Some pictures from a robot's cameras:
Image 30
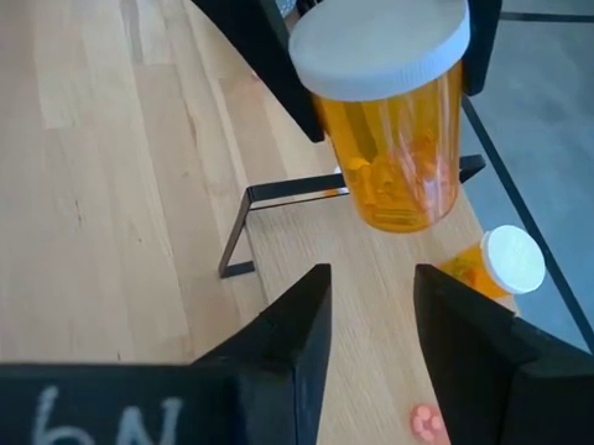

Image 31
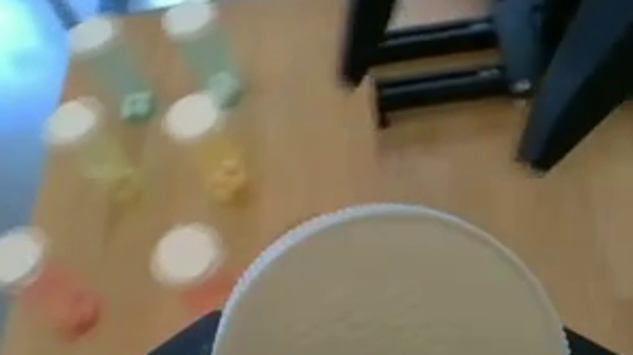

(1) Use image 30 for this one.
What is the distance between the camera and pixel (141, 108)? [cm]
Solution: About 46 cm
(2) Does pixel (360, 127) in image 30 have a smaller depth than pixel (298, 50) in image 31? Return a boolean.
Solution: True
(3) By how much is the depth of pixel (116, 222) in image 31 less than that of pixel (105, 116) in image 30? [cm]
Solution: 7 cm
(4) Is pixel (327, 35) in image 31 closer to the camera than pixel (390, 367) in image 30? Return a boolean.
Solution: False
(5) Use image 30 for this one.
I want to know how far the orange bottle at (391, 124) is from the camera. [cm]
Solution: About 10 cm
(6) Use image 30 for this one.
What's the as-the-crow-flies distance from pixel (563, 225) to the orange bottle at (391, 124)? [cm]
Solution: About 199 cm
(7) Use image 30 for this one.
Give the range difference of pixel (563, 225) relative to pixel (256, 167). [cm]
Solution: About 123 cm
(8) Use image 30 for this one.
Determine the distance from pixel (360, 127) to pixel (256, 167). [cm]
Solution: About 37 cm
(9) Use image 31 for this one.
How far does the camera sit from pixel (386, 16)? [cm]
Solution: About 14 cm
